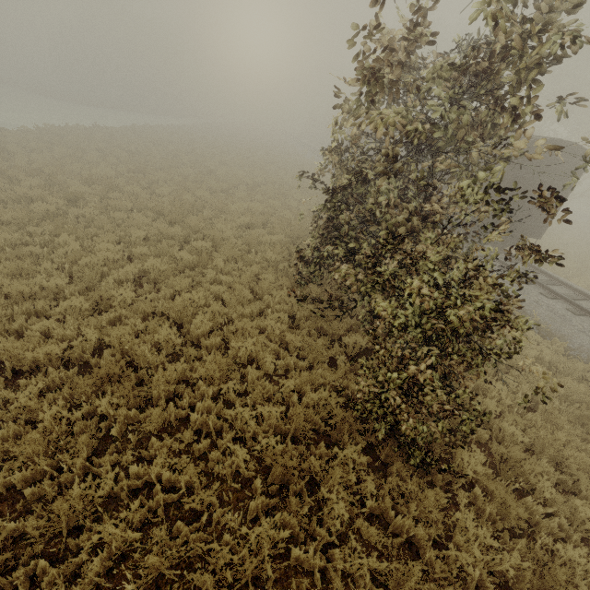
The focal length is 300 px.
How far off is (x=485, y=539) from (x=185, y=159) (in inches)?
1001

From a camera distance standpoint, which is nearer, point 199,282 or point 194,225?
point 199,282

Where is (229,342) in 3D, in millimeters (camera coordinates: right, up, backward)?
(-1473, -1061, -6594)

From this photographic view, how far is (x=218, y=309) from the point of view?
7203mm

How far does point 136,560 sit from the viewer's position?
3.59 metres

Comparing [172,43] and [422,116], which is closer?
[422,116]

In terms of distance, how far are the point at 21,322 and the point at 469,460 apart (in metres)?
8.87

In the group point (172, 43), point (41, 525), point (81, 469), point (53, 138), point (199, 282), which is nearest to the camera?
point (41, 525)

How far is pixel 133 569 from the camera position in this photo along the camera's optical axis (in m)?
3.52

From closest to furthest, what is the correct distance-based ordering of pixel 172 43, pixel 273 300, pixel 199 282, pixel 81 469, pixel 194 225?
pixel 81 469
pixel 273 300
pixel 199 282
pixel 194 225
pixel 172 43

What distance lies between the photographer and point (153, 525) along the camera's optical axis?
3.90 meters

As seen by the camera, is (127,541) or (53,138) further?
(53,138)

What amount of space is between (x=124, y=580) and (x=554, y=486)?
6971mm

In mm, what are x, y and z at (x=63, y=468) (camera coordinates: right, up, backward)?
(-3356, -2515, -4270)

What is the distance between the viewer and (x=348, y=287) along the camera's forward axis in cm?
654

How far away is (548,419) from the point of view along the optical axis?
6.25m

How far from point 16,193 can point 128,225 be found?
5153mm

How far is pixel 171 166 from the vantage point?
19.4m

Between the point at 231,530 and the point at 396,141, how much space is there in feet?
22.9

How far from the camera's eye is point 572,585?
3.93 meters
